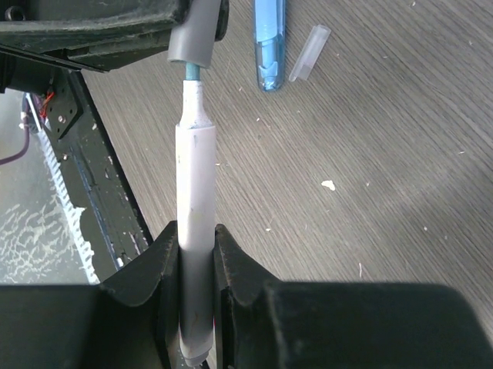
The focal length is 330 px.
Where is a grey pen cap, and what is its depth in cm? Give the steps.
Pixel: (194, 34)
Edge pixels: (174, 27), (215, 34)
Size in the image = √((215 - 174)² + (34 - 27)²) = 42 px
True size ≈ 1.1 cm
Distance = focal length · true size / size in the image = 330 · 1.1 / 42 = 8.6 cm
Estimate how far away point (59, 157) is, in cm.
48.2
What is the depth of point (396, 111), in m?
0.222
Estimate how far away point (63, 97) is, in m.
0.468
